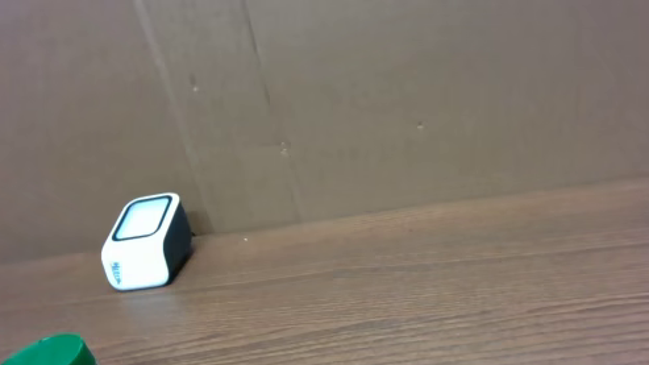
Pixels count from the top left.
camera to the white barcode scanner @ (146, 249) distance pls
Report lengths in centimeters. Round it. About 54 cm.
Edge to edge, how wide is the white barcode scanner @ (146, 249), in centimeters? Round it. About 12 cm.
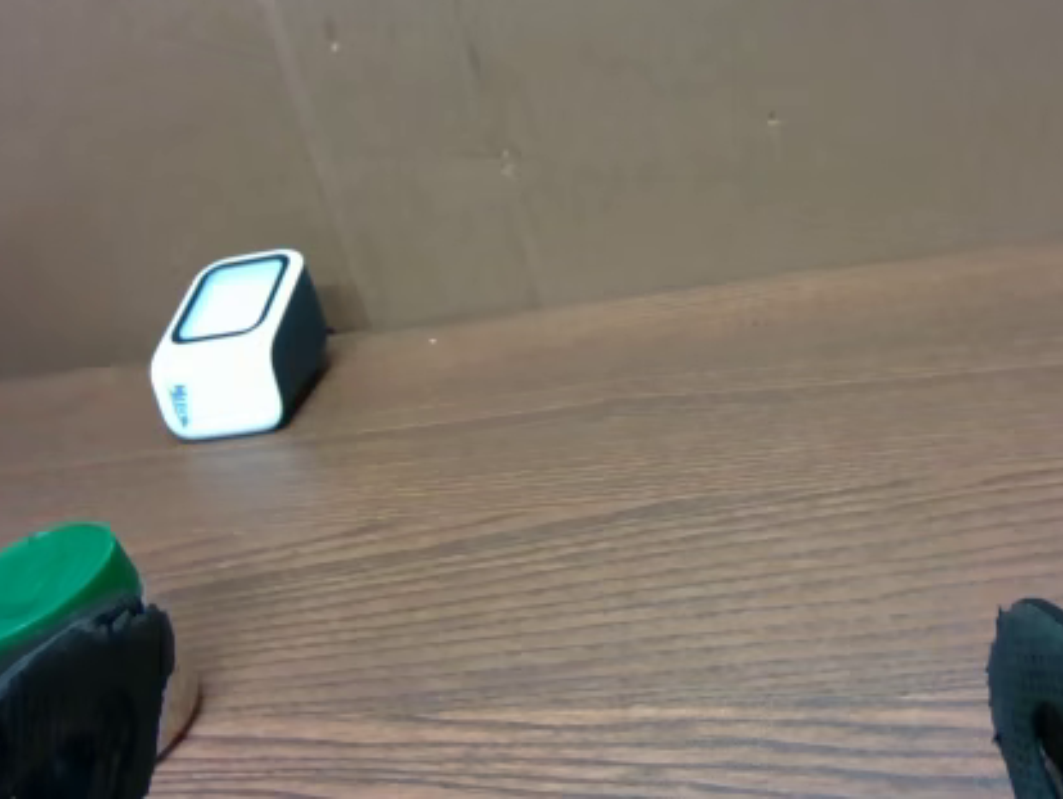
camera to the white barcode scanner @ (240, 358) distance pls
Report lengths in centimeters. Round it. About 54 cm.
